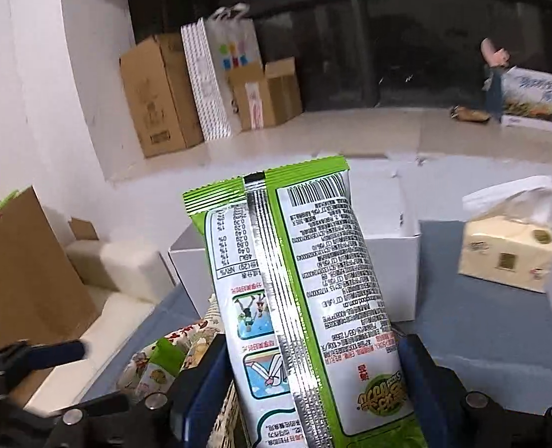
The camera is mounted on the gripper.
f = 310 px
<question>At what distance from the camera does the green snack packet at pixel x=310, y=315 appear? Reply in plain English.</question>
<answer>The camera sees the green snack packet at pixel x=310, y=315 at a depth of 0.105 meters.</answer>
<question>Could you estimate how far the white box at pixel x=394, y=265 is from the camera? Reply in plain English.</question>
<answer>From the viewpoint of this photo, the white box at pixel x=394, y=265 is 0.290 meters away.</answer>
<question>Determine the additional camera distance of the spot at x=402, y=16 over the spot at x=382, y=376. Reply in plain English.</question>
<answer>From the viewpoint, the spot at x=402, y=16 is farther than the spot at x=382, y=376 by approximately 0.670 meters.</answer>
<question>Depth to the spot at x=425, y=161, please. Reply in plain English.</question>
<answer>Relative to the camera, the spot at x=425, y=161 sits at a depth of 0.460 meters.</answer>
